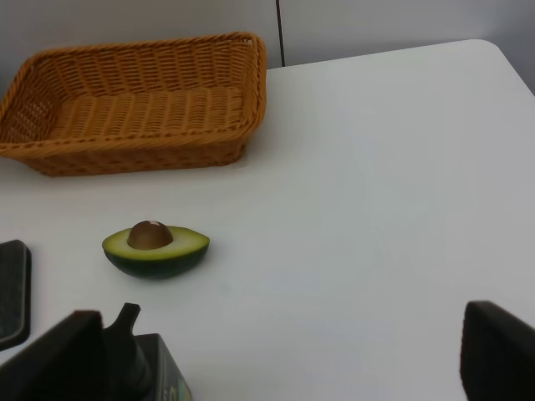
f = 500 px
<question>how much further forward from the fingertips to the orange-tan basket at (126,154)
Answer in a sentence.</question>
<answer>Moving straight along its axis, the tool tip reaches the level of the orange-tan basket at (126,154) after 40 cm.</answer>
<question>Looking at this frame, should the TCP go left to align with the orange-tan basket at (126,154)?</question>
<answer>Yes</answer>
